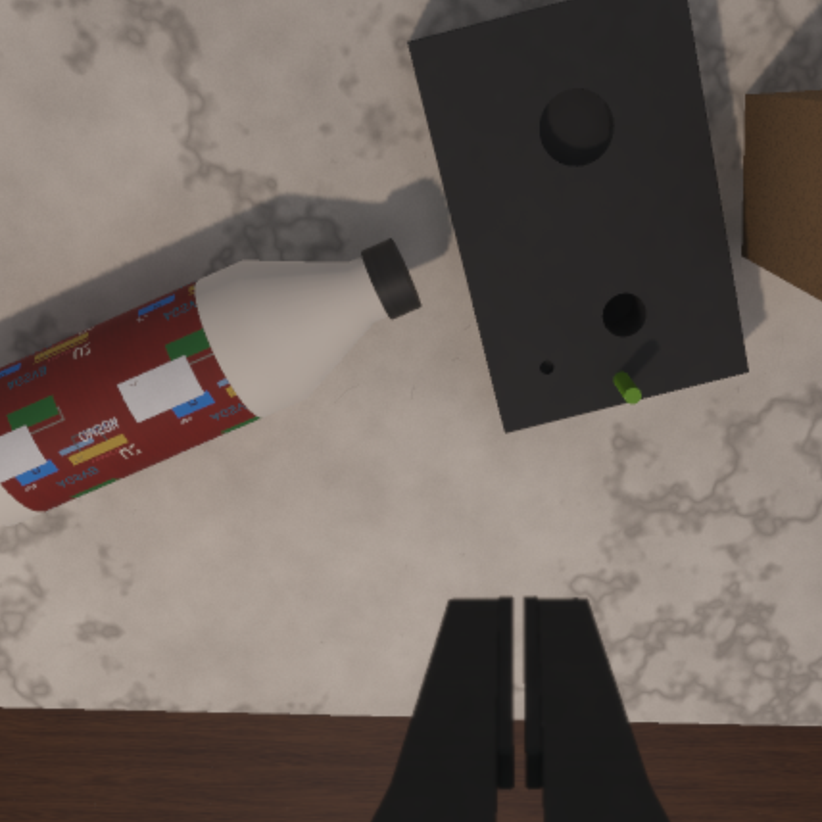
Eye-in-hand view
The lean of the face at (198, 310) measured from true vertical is 42°.
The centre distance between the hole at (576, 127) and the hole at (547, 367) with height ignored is 9.6 centimetres.
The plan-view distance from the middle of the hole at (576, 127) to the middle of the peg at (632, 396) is 10.4 centimetres.
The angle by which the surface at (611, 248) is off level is 0°.
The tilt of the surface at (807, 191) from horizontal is 90°.
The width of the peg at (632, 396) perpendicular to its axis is 0.7 centimetres.
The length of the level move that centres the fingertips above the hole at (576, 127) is 6.5 centimetres.
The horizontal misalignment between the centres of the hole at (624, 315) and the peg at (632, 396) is 2.7 centimetres.
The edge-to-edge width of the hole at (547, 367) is 0.6 centimetres.
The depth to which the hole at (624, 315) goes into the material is 2.8 centimetres.
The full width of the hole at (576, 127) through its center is 2.9 centimetres.
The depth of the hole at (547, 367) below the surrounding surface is 0.5 centimetres.
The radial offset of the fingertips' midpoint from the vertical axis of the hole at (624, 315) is 8.4 centimetres.
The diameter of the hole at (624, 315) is 1.8 centimetres.
